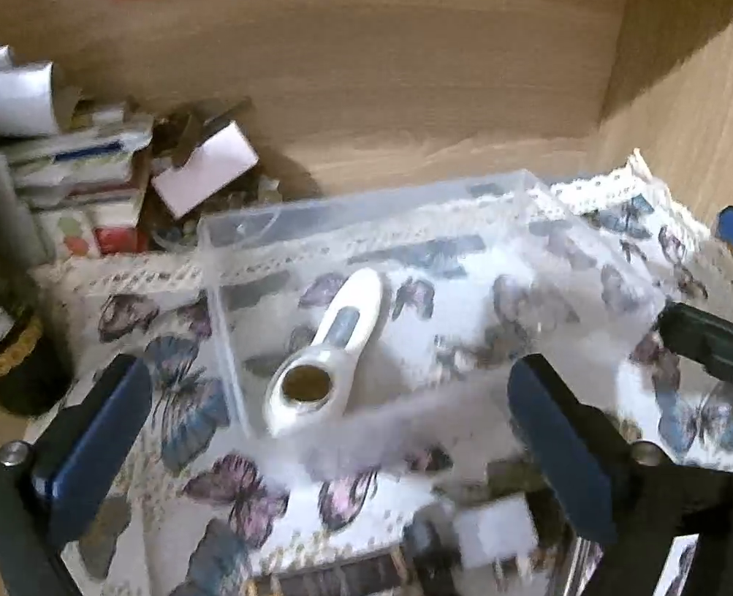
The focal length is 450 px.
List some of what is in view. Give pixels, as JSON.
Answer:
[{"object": "clear plastic box", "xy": [477, 208]}]

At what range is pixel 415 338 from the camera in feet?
1.003

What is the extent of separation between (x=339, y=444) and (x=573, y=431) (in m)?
0.130

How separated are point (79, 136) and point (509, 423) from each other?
317 mm

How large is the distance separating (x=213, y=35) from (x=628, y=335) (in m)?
0.360

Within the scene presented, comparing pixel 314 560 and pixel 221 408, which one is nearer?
pixel 314 560

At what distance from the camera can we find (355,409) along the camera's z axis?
26.2 centimetres

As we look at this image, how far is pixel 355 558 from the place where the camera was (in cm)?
19.8

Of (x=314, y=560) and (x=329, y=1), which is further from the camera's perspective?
(x=329, y=1)

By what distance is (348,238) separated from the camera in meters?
0.356

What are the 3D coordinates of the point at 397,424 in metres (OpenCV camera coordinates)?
(0.015, 0.058, 0.199)

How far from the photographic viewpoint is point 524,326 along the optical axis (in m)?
0.320

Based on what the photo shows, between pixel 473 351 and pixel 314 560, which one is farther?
pixel 473 351

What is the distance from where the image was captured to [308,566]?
19.2cm

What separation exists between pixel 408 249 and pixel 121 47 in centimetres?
28.3

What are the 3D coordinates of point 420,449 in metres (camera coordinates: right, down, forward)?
(0.031, 0.086, 0.245)

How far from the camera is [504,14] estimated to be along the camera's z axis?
0.351m

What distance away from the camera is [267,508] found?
214 mm
